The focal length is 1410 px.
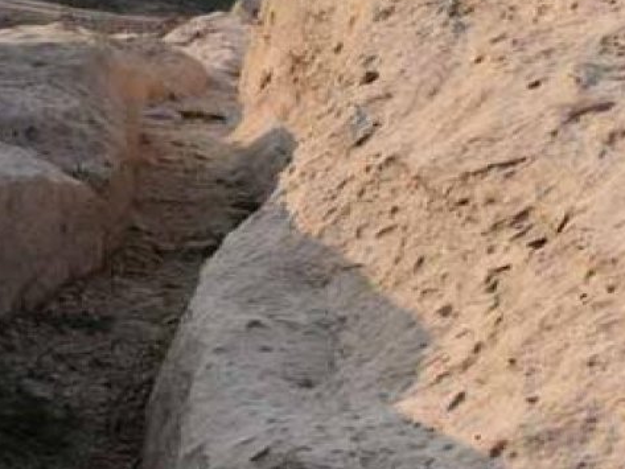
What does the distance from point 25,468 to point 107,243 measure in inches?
113

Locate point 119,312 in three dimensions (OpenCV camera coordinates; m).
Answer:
(-1.05, 0.43, 7.63)

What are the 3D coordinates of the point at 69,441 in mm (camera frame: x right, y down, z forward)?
(-1075, 920, 6142)

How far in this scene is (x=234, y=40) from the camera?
1682cm

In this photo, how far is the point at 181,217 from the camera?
9415 millimetres

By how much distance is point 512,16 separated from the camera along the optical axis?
6.52m

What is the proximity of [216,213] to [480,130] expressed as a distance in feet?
13.3

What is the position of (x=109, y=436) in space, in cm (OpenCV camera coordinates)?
(-91, 91, 623)

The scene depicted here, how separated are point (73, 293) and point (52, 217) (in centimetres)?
45

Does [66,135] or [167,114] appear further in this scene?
[167,114]

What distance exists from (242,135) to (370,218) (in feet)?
16.6

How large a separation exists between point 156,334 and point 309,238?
162 cm

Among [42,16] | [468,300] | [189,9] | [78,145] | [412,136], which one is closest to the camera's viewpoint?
[468,300]

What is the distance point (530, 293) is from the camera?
4.64 meters

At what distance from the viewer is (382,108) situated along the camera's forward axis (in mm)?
6463

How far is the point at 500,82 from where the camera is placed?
5825 millimetres

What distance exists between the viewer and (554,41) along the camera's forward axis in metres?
5.94

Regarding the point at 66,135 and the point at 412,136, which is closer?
the point at 412,136

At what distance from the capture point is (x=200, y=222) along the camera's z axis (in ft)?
30.5

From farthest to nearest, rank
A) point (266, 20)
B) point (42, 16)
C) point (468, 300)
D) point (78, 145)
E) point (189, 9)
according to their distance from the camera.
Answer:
point (189, 9) > point (42, 16) > point (266, 20) > point (78, 145) > point (468, 300)

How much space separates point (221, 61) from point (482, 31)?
9236 mm

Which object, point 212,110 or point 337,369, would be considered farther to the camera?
point 212,110

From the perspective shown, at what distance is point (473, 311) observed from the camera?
15.9ft
